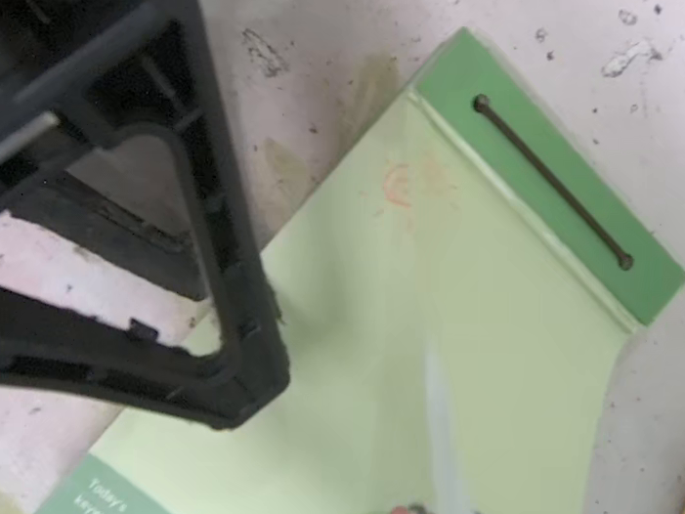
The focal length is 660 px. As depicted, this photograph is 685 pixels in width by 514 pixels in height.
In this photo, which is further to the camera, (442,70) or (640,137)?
(640,137)

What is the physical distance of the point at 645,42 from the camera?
19.1 cm

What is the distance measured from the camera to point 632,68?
19.1cm

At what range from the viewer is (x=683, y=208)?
0.639 feet

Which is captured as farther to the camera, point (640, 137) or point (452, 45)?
point (640, 137)

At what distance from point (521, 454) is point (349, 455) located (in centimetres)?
4.9

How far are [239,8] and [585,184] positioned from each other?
0.342 ft

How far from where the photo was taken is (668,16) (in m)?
0.19

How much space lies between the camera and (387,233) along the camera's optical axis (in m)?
0.17

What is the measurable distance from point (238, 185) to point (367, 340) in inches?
3.20

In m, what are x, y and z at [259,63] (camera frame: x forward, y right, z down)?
(0.176, -0.021, -0.049)

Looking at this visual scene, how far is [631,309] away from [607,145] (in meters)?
0.05

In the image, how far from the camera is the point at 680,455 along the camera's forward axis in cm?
19.8

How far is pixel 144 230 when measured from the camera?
16.6 cm

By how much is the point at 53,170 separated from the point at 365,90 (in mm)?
102

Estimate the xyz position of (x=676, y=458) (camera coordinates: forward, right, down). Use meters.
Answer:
(0.198, 0.104, 0.058)

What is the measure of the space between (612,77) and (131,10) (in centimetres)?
15.6

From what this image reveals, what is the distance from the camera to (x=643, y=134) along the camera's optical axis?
19.2 cm

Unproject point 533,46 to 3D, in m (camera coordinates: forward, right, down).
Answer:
(0.186, 0.057, -0.059)

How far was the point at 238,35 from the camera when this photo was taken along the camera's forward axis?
175mm
